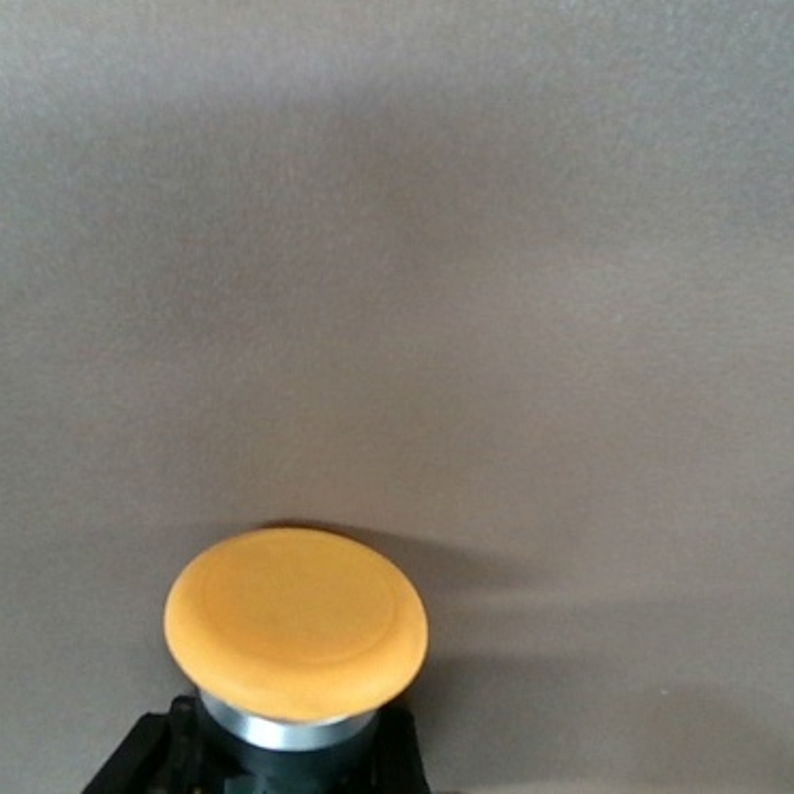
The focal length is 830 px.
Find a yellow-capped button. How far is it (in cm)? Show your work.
Pixel: (294, 625)
Opposite edges: (165, 606), (427, 643)
Span in pixels = sqrt((427 - 165)**2 + (643 - 606)**2) = 265 px
Real span ~ 3.9 cm
Depth = focal length * real span / span in pixels = 830 * 3.9 / 265 = 12.2 cm
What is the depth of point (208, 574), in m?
0.125
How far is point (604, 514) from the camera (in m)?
0.130
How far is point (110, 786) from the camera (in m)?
0.130
